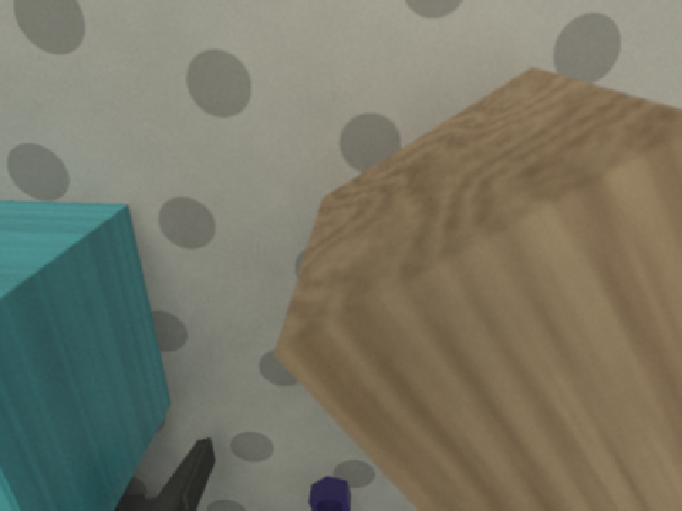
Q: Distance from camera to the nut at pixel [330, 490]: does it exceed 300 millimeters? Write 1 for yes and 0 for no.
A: 0
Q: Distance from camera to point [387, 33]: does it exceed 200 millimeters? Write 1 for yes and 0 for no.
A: 0
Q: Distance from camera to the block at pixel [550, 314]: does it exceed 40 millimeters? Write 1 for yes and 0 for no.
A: 1
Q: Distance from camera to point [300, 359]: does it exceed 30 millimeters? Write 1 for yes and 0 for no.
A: 1
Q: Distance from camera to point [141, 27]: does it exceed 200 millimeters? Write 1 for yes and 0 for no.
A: 0
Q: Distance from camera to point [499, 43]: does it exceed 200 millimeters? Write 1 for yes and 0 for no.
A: 0
